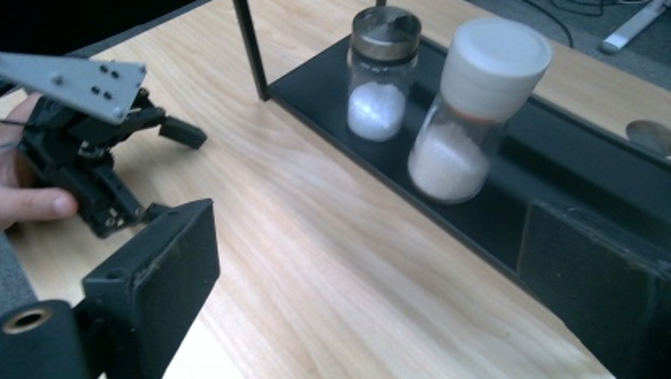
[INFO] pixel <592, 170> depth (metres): 0.319
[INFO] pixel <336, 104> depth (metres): 0.365
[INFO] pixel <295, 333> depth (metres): 0.252
